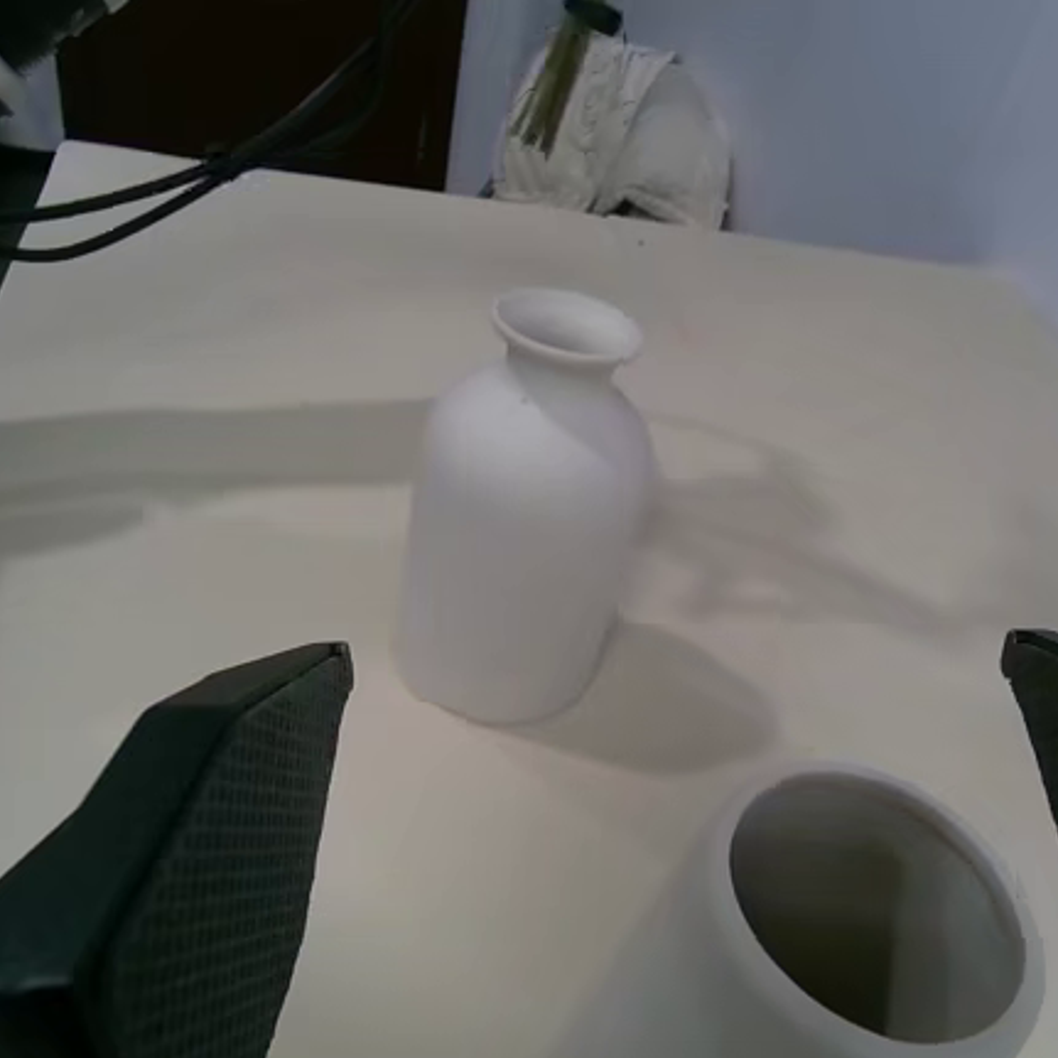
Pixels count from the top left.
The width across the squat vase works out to 3 in.
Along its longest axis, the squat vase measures 6 in.
